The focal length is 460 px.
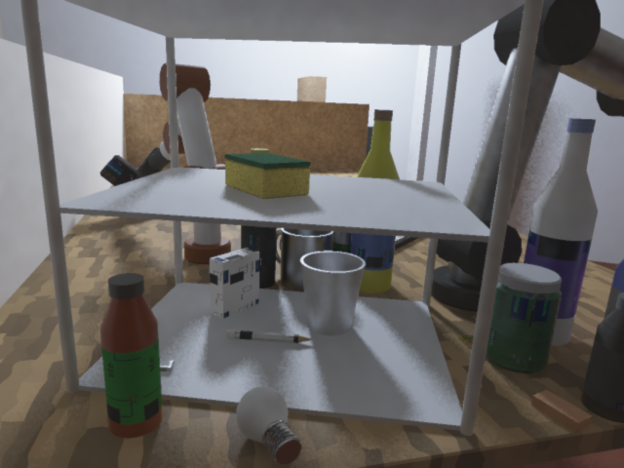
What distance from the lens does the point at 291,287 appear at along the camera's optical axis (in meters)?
0.781

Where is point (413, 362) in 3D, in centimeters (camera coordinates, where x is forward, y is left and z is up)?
(56.5, -12.5, -15.7)

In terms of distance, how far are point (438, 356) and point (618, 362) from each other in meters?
0.191

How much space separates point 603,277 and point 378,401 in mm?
663

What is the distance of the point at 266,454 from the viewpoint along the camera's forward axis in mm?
413

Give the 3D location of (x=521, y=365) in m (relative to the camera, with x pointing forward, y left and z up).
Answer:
(0.554, -0.251, -0.158)

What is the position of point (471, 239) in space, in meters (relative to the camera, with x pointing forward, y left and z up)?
(0.404, -0.140, -0.005)

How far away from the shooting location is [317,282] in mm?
594

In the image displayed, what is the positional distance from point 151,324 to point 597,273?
88.5cm

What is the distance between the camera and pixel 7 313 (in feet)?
2.145

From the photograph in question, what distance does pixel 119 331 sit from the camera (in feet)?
1.306

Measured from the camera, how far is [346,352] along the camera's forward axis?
0.580m

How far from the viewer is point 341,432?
446mm

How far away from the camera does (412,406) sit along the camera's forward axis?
0.481m

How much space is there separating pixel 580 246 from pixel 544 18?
1.029 feet

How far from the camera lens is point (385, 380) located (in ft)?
1.719
